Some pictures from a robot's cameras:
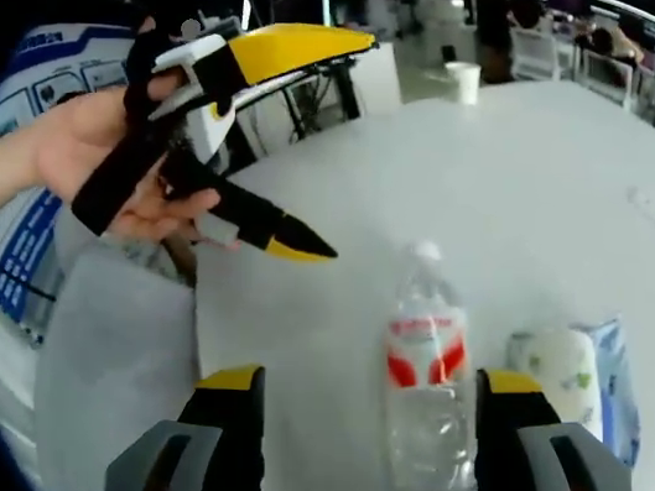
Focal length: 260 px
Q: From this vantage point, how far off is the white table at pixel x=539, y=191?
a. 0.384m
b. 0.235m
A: b. 0.235m
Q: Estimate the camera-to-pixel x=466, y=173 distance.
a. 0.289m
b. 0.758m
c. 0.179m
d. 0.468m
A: a. 0.289m
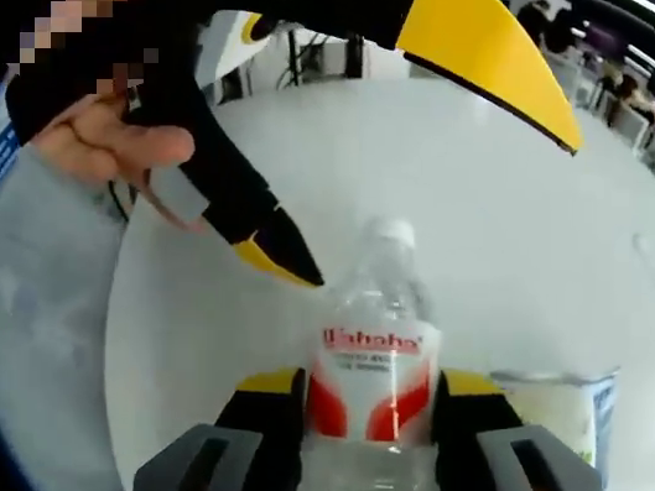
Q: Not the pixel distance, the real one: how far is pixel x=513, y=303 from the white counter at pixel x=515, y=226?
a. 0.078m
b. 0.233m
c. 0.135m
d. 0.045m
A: a. 0.078m
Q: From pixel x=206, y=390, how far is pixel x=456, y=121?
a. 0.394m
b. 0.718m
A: a. 0.394m
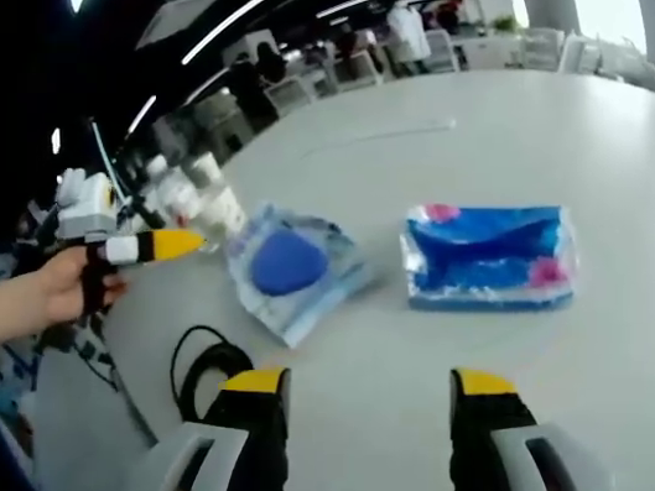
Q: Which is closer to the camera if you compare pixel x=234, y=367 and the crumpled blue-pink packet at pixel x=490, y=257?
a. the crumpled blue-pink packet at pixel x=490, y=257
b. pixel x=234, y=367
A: a. the crumpled blue-pink packet at pixel x=490, y=257
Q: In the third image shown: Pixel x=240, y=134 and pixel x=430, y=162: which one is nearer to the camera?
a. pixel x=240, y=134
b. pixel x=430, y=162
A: b. pixel x=430, y=162
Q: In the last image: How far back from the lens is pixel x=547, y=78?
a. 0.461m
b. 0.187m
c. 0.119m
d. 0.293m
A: a. 0.461m
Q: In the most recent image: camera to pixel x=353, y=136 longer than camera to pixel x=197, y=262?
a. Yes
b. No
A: a. Yes
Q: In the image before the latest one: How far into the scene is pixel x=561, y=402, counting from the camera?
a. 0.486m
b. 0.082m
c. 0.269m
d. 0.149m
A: b. 0.082m
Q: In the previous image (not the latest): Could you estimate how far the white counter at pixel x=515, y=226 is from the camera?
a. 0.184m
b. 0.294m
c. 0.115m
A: a. 0.184m
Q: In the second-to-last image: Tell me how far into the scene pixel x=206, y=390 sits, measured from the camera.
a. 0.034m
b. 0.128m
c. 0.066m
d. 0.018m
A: b. 0.128m
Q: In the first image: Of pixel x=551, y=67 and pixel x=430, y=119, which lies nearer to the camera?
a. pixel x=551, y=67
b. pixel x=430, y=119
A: b. pixel x=430, y=119
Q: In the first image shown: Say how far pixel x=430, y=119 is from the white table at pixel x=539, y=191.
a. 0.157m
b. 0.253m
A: b. 0.253m
